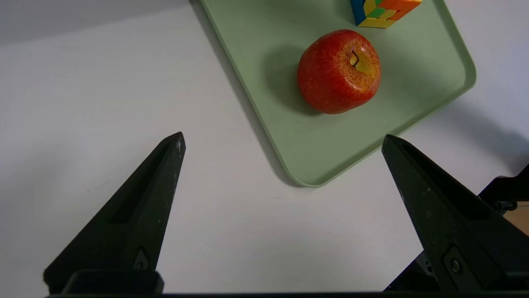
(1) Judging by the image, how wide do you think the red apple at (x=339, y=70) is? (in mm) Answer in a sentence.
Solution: The span of the red apple at (x=339, y=70) from edge to edge is 80 mm.
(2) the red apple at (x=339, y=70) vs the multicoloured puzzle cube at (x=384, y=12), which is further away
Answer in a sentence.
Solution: Measured from the camera, the farther of the red apple at (x=339, y=70) and the multicoloured puzzle cube at (x=384, y=12) is the multicoloured puzzle cube.
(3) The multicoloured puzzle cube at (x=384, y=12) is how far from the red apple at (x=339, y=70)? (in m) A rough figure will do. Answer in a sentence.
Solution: As the crow flies, the red apple at (x=339, y=70) to the multicoloured puzzle cube at (x=384, y=12) is 0.16 m.
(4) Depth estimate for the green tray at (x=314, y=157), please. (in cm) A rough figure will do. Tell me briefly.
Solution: The depth of the green tray at (x=314, y=157) is 29 cm.
